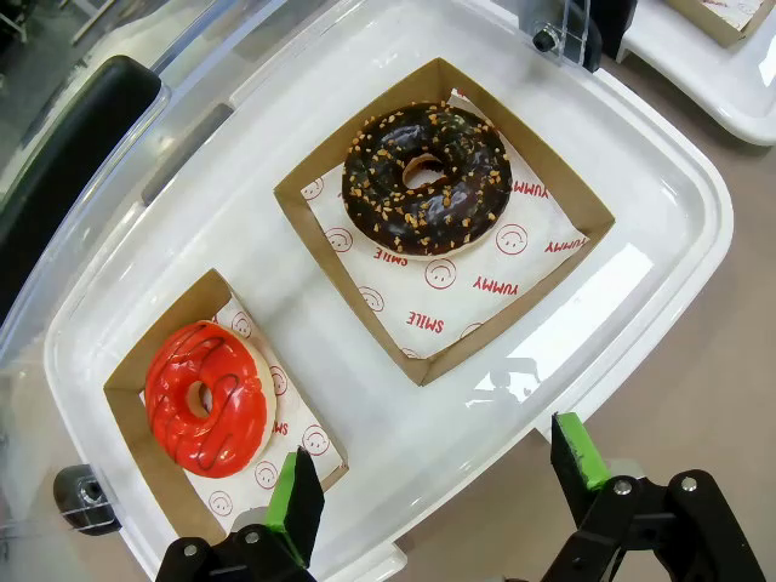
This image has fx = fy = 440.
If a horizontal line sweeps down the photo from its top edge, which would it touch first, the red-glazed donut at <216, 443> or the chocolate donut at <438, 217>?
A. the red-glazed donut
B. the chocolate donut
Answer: B
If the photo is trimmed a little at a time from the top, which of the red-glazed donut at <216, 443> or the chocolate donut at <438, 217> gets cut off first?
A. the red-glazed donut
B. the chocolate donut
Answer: B
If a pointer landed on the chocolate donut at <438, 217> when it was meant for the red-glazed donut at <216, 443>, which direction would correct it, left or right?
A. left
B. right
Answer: A
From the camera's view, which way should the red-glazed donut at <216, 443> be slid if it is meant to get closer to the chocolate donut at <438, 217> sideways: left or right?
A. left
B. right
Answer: B
